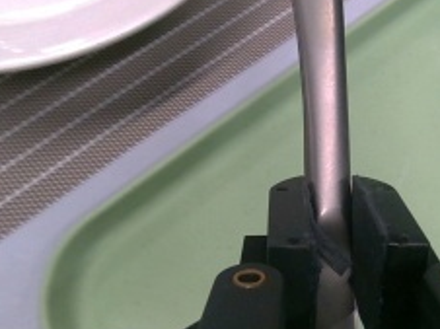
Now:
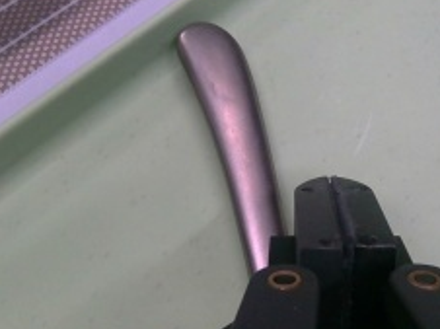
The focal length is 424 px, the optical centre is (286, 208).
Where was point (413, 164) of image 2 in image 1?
[437, 197]
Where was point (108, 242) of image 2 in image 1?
[230, 239]
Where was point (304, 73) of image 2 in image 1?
[361, 129]
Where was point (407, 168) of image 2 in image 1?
[432, 199]
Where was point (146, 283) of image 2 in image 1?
hidden
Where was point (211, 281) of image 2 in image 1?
hidden
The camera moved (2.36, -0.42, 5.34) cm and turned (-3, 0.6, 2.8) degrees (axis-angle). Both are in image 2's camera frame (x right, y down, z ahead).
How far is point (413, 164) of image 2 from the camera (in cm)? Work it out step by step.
Same point in image 1: (437, 197)
Lens distortion: small
With the camera's turn undone = (437, 197) rotated by (3, -0.6, -2.8) degrees = (431, 168)
Parallax in x = 431 − 413 = 18 px
Pixels from centre = 431 − 286 = 145 px
Depth = (focal length × move right − pixels from centre × move ahead) / parallax = (424 × 2.36 − 145 × 5.34) / 18 = (1000.64 − 774.3) / 18 = 226.34 / 18 = 12.6 cm
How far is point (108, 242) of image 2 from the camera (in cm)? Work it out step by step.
Same point in image 1: (230, 239)
Lens distortion: small
With the camera's turn undone = (230, 239) rotated by (3, -0.6, -2.8) degrees = (227, 220)
Parallax in x = 227 − 108 = 119 px
Pixels from centre = 227 − 286 = -59 px
Depth = (focal length × move right − pixels from centre × move ahead) / parallax = (424 × 2.36 − (-59) × 5.34) / 119 = (1000.64 − (-315.06)) / 119 = 1315.7 / 119 = 11.1 cm
